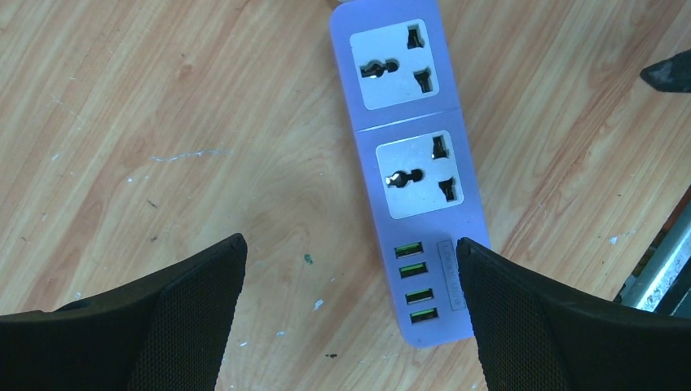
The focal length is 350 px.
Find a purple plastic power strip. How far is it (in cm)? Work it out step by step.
Pixel: (399, 85)
Edge pixels: (364, 179), (470, 156)
Span in the image = sqrt((470 - 364)**2 + (179 - 156)**2) = 108 px
True span ~ 4.8 cm
Distance = focal length * true span / span in the image = 350 * 4.8 / 108 = 15.6 cm
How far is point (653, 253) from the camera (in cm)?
19.3
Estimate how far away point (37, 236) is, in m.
0.186
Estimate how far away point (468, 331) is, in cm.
16.0
